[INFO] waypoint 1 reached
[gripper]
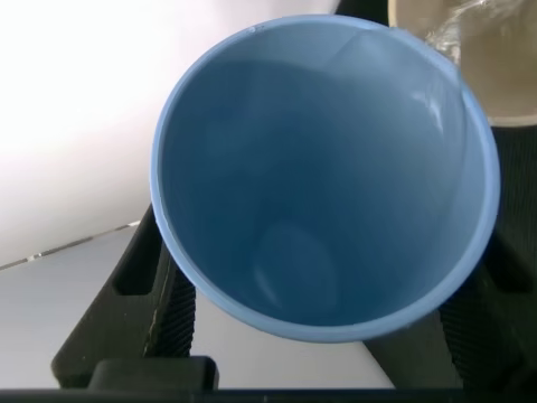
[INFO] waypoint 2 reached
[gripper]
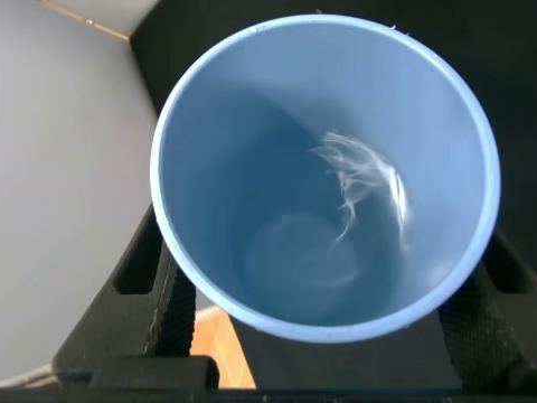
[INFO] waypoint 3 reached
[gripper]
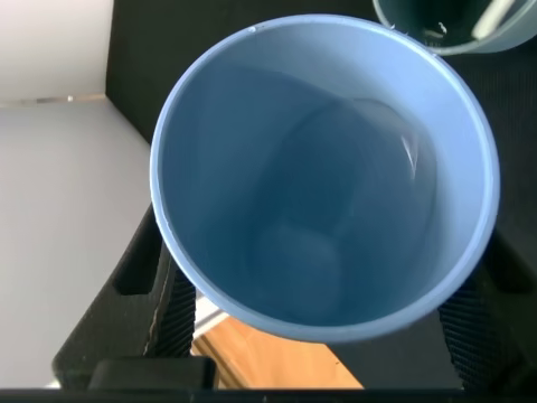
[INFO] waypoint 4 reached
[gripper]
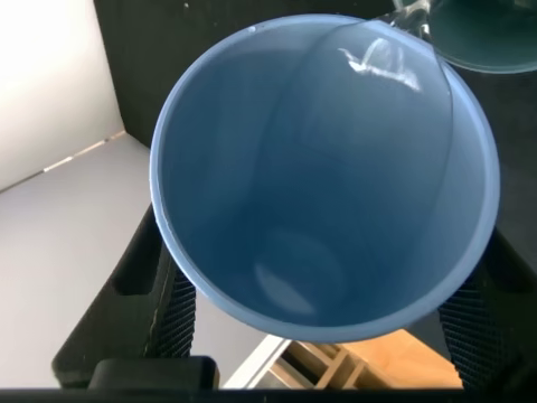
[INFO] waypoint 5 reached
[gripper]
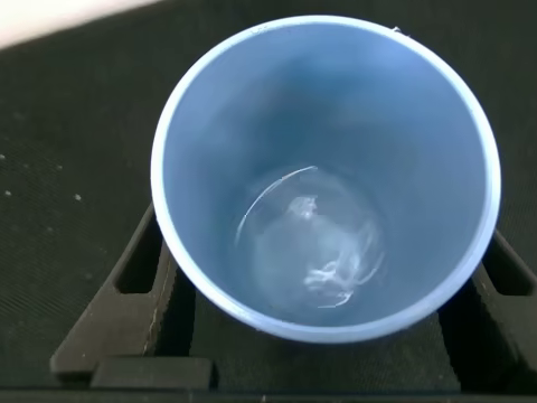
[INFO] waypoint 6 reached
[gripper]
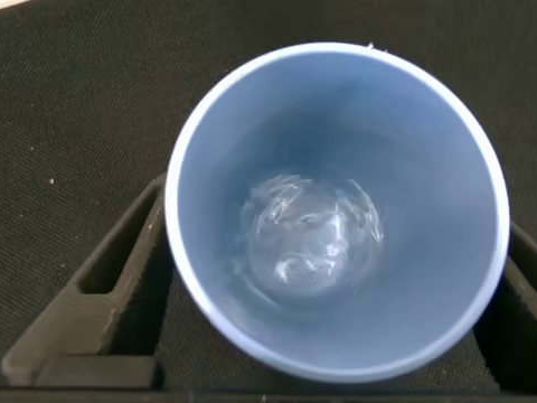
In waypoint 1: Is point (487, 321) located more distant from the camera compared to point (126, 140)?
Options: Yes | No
No
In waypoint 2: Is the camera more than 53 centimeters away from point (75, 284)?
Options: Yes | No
No
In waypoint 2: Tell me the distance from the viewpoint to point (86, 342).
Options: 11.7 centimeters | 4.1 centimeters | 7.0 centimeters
7.0 centimeters
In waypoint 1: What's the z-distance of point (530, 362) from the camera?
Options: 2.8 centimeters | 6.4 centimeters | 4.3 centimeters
6.4 centimeters
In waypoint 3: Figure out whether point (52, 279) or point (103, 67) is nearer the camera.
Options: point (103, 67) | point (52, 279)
point (52, 279)
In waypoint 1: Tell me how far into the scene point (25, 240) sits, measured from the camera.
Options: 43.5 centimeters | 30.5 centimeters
30.5 centimeters
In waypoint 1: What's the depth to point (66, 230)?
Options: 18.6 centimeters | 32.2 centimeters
32.2 centimeters
